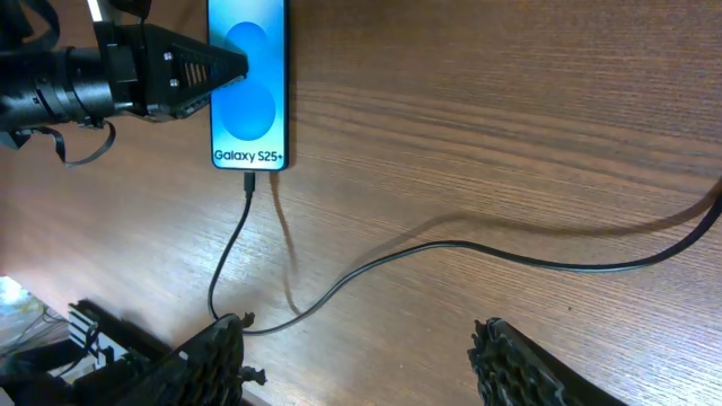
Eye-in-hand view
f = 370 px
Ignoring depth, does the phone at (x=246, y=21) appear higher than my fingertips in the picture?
yes
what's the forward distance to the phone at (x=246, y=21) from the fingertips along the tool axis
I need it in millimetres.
302
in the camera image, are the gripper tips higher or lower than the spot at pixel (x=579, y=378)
higher
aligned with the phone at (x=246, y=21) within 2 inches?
no
